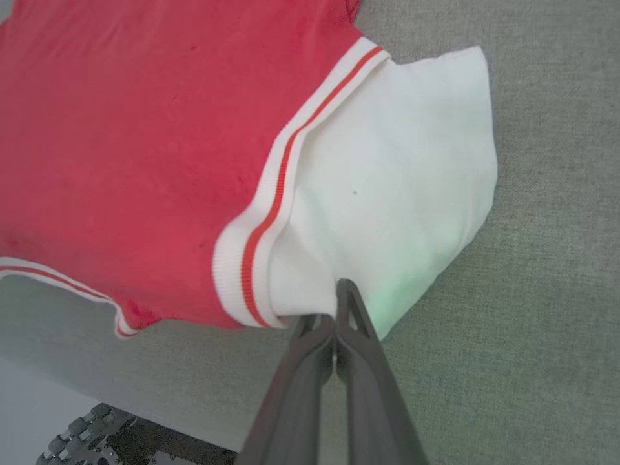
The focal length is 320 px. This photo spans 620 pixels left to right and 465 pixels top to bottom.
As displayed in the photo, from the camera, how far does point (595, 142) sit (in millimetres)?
136

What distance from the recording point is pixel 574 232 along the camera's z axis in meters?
0.134

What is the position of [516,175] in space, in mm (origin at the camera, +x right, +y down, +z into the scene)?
(97, -27, 144)

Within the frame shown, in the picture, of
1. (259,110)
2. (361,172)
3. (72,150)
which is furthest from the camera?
(72,150)

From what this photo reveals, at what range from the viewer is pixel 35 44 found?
26.6 cm

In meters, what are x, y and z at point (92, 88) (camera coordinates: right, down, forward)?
(-0.150, -0.099, 0.232)

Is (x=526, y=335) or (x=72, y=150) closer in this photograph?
(x=526, y=335)

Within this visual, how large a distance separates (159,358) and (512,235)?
21.1 cm

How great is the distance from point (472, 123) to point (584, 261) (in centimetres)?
8.0

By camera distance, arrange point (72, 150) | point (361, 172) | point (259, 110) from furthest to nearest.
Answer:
1. point (72, 150)
2. point (259, 110)
3. point (361, 172)

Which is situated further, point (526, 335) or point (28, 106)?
point (28, 106)

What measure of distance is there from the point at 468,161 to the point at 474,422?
0.122m

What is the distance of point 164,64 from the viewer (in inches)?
8.40

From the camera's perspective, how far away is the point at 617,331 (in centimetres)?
12.3

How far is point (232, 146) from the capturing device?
7.10 inches

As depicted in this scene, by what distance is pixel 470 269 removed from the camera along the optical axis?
14.5cm

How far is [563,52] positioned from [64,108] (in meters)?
0.305

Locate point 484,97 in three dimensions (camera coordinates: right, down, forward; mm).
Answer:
(77, -60, 140)

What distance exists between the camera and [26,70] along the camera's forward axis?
26.4cm

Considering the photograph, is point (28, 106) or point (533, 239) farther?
point (28, 106)

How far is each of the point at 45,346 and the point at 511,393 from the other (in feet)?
1.019

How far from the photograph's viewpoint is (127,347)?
0.687ft

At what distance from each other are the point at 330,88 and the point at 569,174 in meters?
0.118
